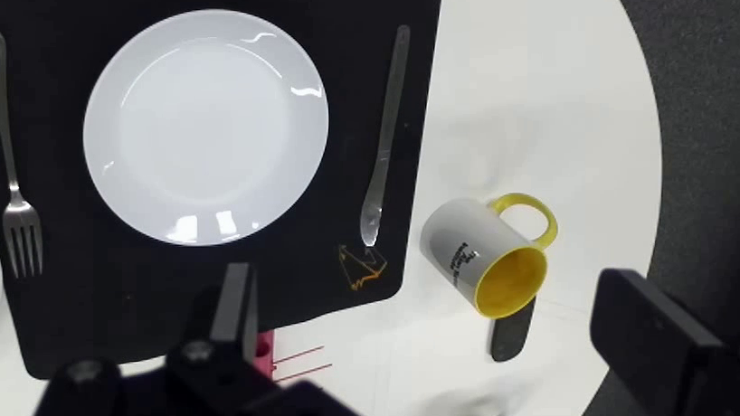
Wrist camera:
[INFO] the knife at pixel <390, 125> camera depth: 55 cm.
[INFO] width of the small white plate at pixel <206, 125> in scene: 19 cm.
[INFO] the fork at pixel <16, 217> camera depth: 46 cm.
